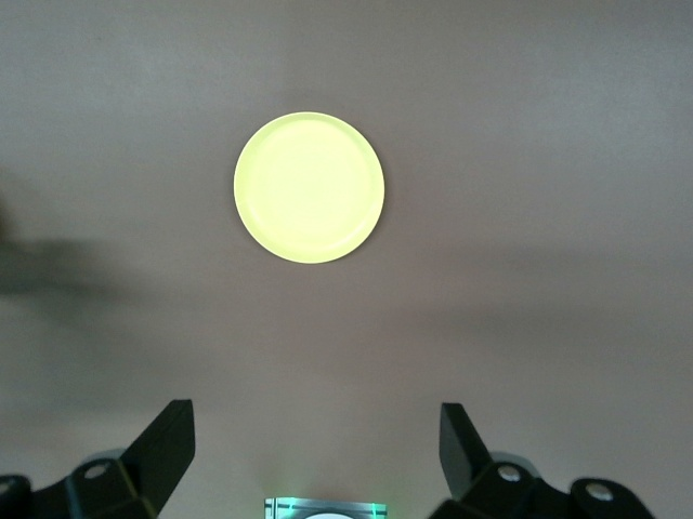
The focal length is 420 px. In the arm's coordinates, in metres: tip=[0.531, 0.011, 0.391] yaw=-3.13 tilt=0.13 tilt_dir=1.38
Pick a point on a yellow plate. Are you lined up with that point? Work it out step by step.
Yellow plate: pixel (311, 187)
Going straight down, the gripper lands at: (345, 236)
Offset right in the picture ≈ -0.040 m
Offset up in the picture ≈ 0.061 m
Picture right, in the arm's axes = (cos(yaw), sin(yaw)) = (cos(-3.13), sin(-3.13)) = (-1.000, -0.012)
Picture up, in the arm's axes = (-sin(yaw), cos(yaw)) = (0.012, -1.000)
Move = offset right × picture right + offset up × picture up = -0.040 × (-1.000, -0.012) + 0.061 × (0.012, -1.000) = (0.041, -0.061) m
Target = tip + move = (0.531, 0.011) + (0.041, -0.061) = (0.572, -0.050) m
Distance to move = √(0.041² + (-0.061)²) = 0.073 m
Lined up (within 0.02 m)? 0.073 ≥ 0.02, so no
